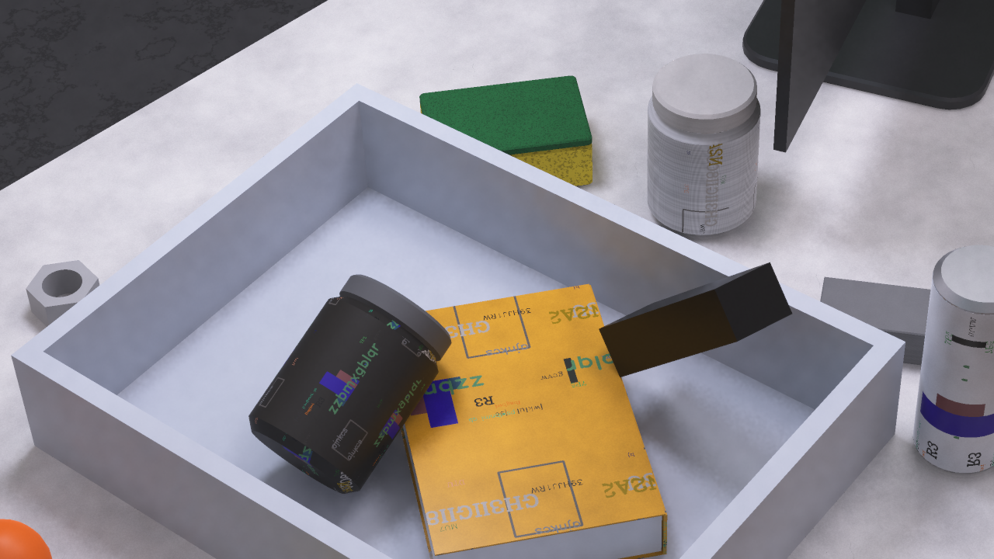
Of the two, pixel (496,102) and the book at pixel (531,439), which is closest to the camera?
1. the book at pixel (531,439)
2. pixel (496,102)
1.

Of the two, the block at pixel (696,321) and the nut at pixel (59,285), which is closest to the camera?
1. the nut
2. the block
2.

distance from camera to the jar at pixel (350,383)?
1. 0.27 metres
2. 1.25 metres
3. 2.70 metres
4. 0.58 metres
2.

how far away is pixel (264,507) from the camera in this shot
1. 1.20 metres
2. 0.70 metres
1.

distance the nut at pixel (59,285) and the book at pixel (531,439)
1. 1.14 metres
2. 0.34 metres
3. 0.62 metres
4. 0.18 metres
2.

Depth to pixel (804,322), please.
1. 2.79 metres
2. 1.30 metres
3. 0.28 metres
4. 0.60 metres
2.

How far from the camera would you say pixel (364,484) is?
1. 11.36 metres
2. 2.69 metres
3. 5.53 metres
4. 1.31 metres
4.

